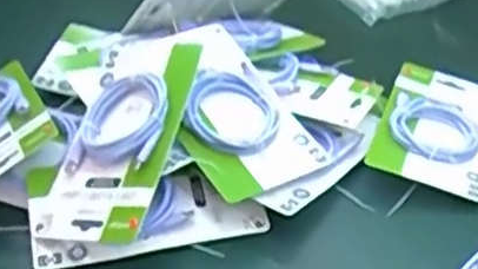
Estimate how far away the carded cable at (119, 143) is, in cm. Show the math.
Edges: (176, 43), (102, 243)
True size ≈ 16.6 cm
Size in the image = √((176 − 102)² + (243 − 43)²) = 213 px
Focal length ≈ 750 px
Distance = focal length × true size ÷ size in the image = 750 × 16.6 ÷ 213 = 58.5 cm
